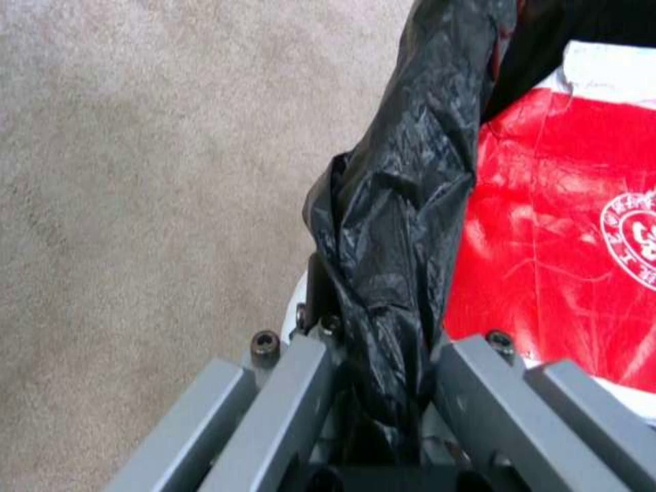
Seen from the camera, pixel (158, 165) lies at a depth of 455 millimeters.
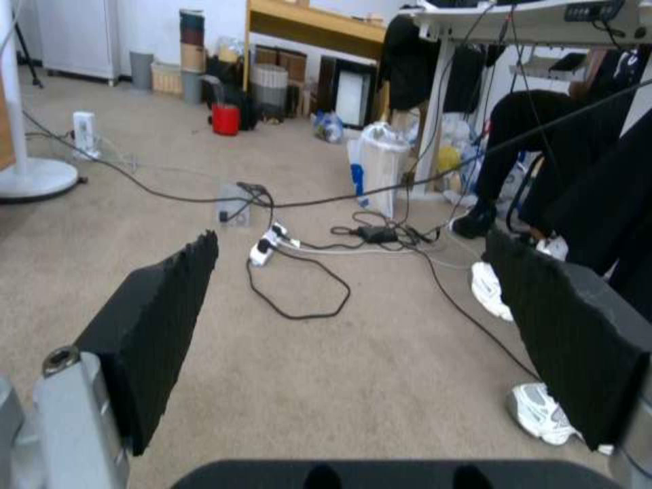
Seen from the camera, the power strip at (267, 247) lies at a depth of 1132 millimeters.
